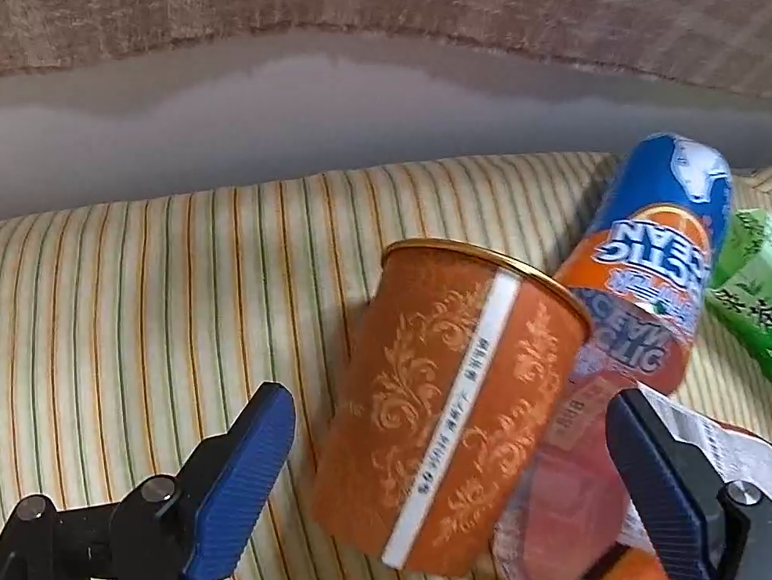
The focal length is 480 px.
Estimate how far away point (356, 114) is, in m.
0.192
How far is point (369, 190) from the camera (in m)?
0.200
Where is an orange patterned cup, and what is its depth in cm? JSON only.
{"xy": [442, 406], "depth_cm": 11.4}
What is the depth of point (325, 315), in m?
0.173
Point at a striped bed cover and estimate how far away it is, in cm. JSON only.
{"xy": [50, 335], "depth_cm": 12.9}
